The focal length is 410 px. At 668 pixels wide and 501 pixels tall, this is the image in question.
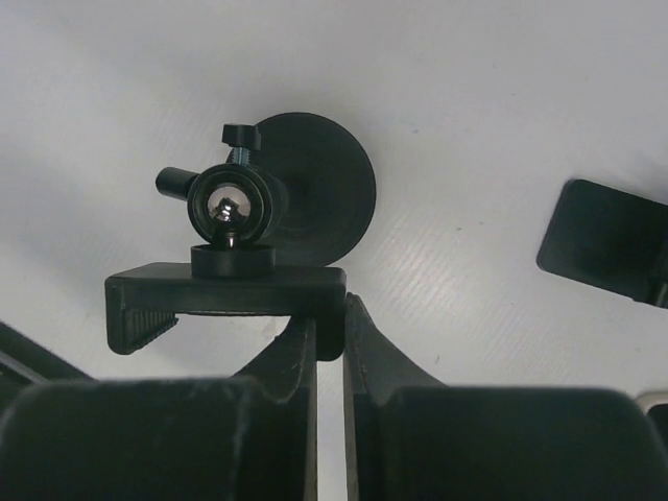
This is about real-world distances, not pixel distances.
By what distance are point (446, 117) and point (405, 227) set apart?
0.08 meters

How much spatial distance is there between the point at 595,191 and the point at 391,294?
0.532ft

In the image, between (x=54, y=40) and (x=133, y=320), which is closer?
(x=133, y=320)

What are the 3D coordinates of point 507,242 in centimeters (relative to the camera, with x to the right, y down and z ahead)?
(12.7, -1.0, 29.9)

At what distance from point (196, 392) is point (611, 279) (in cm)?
33.5

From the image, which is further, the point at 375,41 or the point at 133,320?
the point at 375,41

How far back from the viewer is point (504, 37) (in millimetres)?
281

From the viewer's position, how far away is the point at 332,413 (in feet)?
1.06

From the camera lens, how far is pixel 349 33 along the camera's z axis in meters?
0.28

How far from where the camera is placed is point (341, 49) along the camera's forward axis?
0.28 metres

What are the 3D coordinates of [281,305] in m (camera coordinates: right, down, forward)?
(-0.017, 0.015, 0.125)

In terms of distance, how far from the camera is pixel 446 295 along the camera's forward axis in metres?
0.31

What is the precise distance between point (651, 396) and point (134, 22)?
0.47 metres

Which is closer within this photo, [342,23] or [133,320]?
[133,320]

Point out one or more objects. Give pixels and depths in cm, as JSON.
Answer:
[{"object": "black phone stand", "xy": [318, 183], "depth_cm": 30.0}]

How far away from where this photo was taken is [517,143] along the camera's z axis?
29.0 cm

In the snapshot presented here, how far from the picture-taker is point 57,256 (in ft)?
1.03

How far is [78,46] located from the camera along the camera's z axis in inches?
11.49
